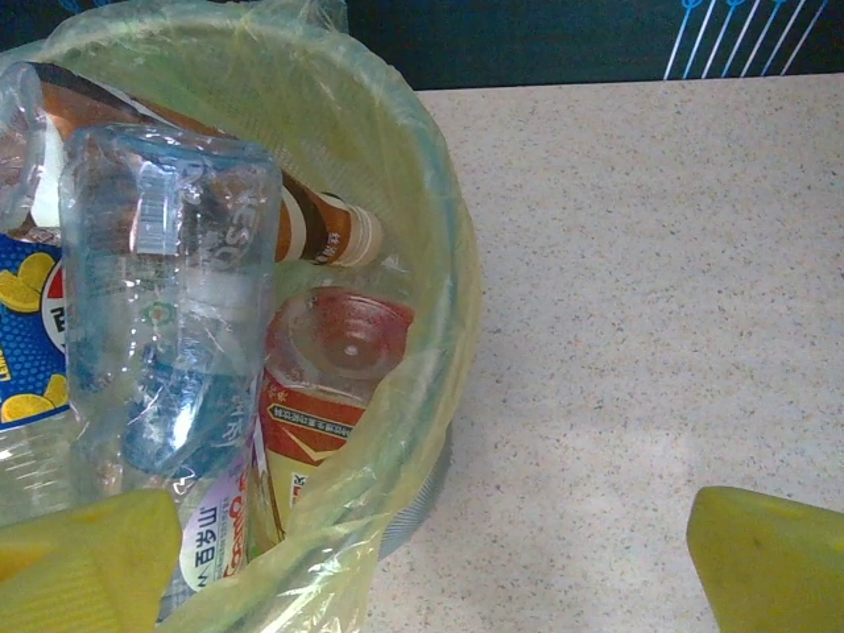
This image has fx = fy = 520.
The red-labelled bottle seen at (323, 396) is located 0.105 metres from the end effector's fingertips.
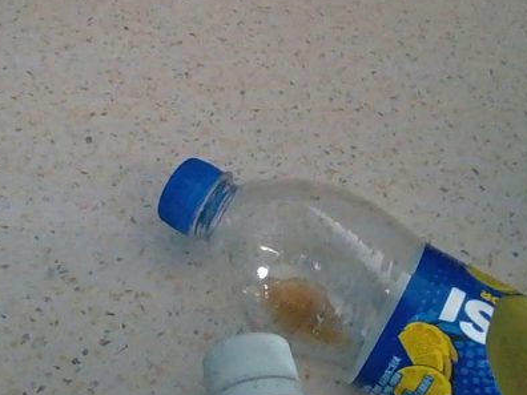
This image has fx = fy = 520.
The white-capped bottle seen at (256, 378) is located 0.074 metres from the end effector's fingertips.
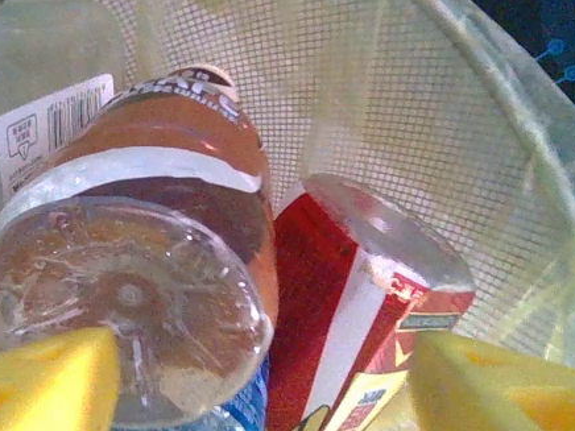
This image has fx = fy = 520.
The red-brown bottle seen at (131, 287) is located 0.027 metres from the end effector's fingertips.
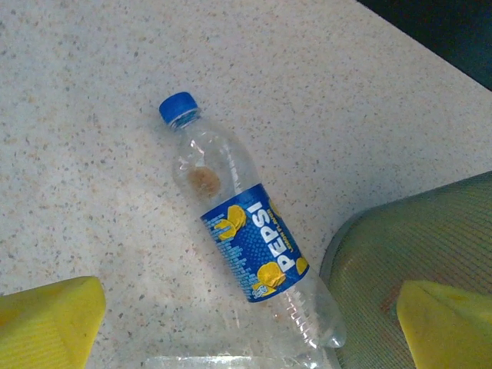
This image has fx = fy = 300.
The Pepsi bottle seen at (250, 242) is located 0.124 metres from the end effector's fingertips.
